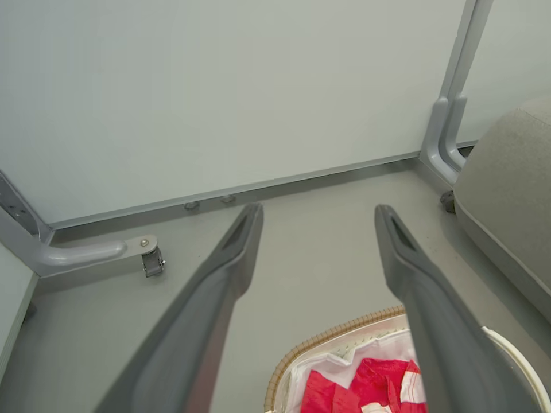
| nearest pick (the spot at [274, 179], the spot at [350, 290]) | The spot at [350, 290] |
| dist the basket at [310, 358] to the spot at [380, 105] | 58.9 cm |
| the basket at [310, 358] depth | 36.2 cm |
| camera depth of the spot at [18, 173] | 58.8 cm |
| estimated depth of the spot at [398, 395] | 36.1 cm |
| lens-to-spot at [321, 115] distance | 65.4 cm |
| depth of the spot at [116, 169] | 62.8 cm |
